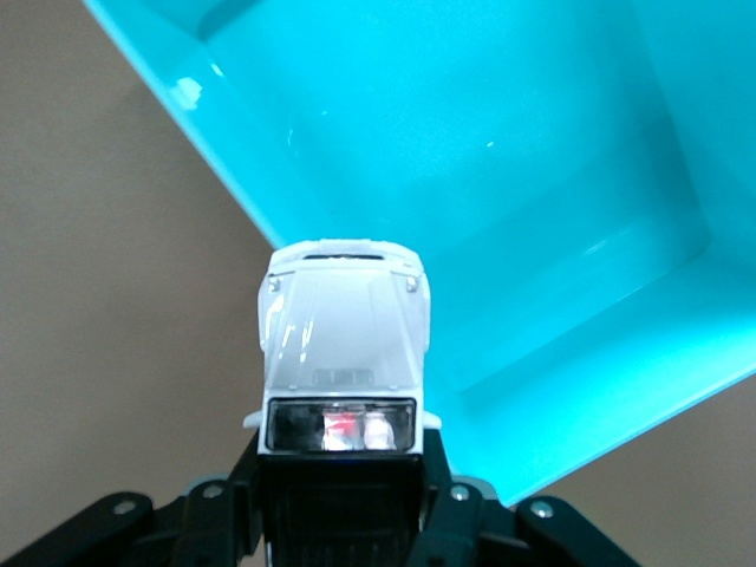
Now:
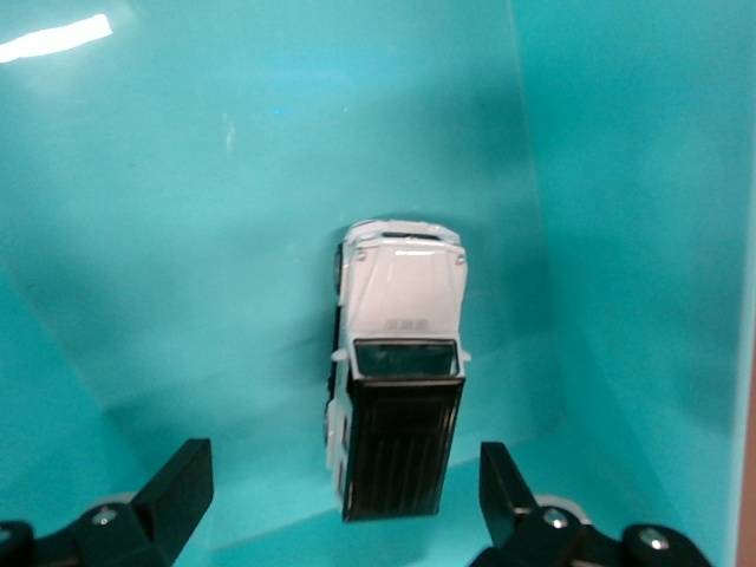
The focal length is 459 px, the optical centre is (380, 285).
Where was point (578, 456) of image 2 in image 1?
[730, 260]
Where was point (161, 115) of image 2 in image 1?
[396, 77]
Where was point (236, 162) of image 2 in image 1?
[444, 95]
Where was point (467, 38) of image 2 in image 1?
out of view
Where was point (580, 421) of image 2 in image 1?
[725, 229]
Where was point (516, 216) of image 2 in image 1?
[639, 82]
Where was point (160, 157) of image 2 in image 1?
[398, 105]
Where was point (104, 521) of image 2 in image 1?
on the gripper
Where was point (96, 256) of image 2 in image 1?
[368, 182]
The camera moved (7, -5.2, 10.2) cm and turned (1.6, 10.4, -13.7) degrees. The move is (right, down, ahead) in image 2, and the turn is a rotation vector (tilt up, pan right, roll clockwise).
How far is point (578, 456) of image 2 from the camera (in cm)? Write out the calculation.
In image 1: (730, 260)
Lens distortion: small
Without the rotation = (730, 260) rotated by (-1.6, -10.4, 13.7) degrees = (609, 340)
Shift in y = 340 - 456 = -116 px
Pixels from centre = 340 - 285 = 55 px
Depth = (focal length × move down - pixels from centre × move ahead) / shift = (459 × (-5.2) - 55 × 10.2) / (-116) = (-2386.8 - 561) / (-116) = -2947.8 / (-116) = 25.4 cm
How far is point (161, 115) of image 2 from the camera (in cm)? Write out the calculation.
In image 1: (396, 77)
Lens distortion: small
Without the rotation = (396, 77) rotated by (-1.6, -10.4, 13.7) degrees = (360, 92)
Shift in x = 360 - 161 = 199 px
Pixels from centre = 360 - 380 = -20 px
Depth = (focal length × move right - pixels from centre × move ahead) / shift = (459 × 7 - (-20) × 10.2) / 199 = (3213 - (-204)) / 199 = 3417 / 199 = 17.2 cm
